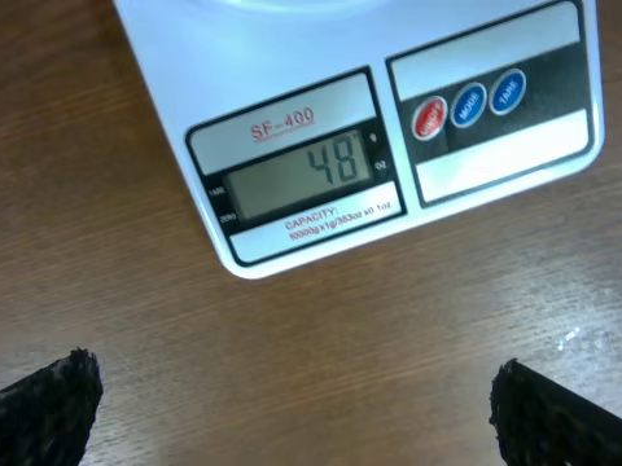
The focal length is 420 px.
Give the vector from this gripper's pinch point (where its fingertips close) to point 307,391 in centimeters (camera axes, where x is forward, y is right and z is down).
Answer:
(9.8, 0.1, 3.9)

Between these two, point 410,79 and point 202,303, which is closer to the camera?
point 410,79

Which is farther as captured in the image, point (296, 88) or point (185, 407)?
point (185, 407)

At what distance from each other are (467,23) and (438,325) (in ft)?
0.40

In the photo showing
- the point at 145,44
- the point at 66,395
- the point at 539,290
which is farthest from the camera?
the point at 539,290

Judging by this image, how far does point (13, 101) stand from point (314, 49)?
121 mm

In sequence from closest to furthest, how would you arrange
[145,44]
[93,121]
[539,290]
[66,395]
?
[66,395], [145,44], [93,121], [539,290]

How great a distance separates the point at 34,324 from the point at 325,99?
0.517 feet

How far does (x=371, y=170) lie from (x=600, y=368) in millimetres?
147

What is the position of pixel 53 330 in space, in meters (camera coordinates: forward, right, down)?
(0.182, -0.114, 0.043)

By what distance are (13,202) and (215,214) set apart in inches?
3.51

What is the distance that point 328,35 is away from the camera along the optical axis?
140 millimetres

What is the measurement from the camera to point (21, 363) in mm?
185

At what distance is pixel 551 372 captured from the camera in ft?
0.64

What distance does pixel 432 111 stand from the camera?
0.15 m

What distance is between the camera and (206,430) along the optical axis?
195mm

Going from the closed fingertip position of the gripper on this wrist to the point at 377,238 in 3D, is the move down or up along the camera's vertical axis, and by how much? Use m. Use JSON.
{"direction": "up", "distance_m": 0.032}

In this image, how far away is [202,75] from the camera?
0.14 meters

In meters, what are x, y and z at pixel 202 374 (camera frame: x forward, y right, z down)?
(0.189, -0.049, 0.064)

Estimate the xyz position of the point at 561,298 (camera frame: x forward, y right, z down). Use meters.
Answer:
(0.188, 0.112, 0.029)

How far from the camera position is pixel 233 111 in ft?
0.48

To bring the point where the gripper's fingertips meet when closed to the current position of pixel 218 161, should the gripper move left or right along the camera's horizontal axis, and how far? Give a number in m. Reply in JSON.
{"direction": "left", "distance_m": 0.031}

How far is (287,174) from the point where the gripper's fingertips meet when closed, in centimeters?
8.1

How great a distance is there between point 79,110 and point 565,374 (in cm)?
24.1

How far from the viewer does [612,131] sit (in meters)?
0.17

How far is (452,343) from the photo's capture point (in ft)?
0.62

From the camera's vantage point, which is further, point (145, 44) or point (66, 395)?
point (145, 44)
